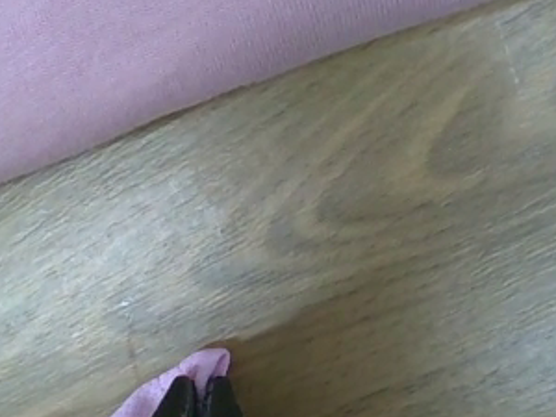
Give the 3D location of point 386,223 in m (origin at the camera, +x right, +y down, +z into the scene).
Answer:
(0.020, 0.003, 0.138)

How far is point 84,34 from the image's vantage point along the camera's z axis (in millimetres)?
115

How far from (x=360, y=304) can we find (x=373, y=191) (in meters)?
0.02

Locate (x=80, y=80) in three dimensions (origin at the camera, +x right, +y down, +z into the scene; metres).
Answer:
(-0.032, -0.020, 0.118)

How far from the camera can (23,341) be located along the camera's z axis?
0.507 ft

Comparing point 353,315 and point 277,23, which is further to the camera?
point 353,315

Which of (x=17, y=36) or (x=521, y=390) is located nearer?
(x=17, y=36)

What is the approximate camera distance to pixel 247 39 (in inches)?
4.53

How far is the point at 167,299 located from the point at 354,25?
0.07m

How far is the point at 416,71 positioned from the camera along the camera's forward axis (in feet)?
0.44

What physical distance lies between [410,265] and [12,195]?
8.3 centimetres

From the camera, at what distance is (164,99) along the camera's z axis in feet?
0.40

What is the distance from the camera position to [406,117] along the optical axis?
135 millimetres

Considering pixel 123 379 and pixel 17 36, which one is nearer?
pixel 17 36

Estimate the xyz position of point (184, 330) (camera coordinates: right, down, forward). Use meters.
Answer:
(-0.019, 0.025, 0.148)

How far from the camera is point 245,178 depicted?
142 mm

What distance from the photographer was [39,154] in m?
0.13

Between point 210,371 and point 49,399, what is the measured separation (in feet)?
0.13

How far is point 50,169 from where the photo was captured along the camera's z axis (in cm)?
14.9

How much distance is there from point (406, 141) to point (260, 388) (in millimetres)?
57
